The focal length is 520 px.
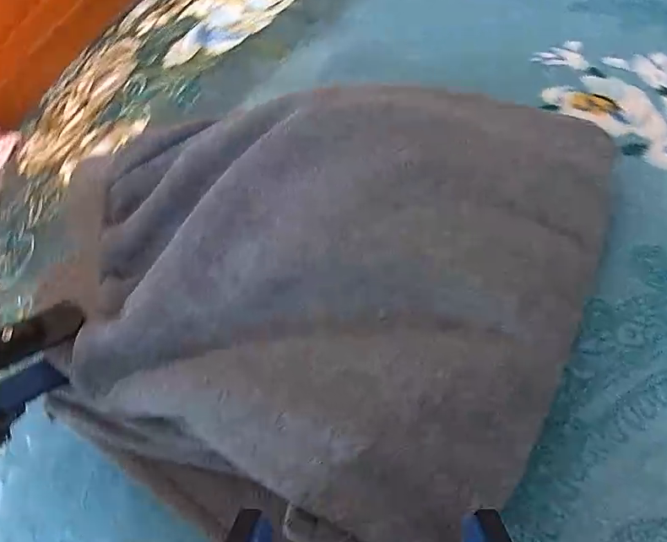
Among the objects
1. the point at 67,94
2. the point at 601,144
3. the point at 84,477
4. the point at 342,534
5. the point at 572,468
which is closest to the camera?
the point at 342,534

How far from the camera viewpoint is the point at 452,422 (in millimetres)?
143

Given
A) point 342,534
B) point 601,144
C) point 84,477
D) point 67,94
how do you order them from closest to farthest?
1. point 342,534
2. point 601,144
3. point 84,477
4. point 67,94

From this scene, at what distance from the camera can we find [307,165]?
0.19 meters

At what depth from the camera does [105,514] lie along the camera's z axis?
0.23 metres

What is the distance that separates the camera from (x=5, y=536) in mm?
255

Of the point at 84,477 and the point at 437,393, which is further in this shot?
the point at 84,477

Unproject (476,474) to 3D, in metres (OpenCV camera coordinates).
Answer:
(0.043, 0.059, 0.140)

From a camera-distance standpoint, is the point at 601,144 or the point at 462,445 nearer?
the point at 462,445

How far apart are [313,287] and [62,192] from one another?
39.1cm

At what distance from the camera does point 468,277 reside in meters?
0.16

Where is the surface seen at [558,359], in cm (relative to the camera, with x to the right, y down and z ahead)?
(7.4, 2.7, 15.7)

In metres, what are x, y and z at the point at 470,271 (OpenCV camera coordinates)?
(0.044, -0.001, 0.164)

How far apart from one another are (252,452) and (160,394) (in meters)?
0.05

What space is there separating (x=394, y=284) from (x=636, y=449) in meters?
0.10

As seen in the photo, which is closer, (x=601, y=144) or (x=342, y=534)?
(x=342, y=534)

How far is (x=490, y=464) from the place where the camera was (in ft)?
0.47

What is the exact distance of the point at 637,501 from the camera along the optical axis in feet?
0.46

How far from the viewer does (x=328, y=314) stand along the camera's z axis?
0.17 metres

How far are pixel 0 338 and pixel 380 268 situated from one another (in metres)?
0.16

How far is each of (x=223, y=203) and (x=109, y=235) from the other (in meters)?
0.09

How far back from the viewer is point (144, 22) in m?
0.62

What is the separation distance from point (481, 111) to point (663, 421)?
13.5 cm
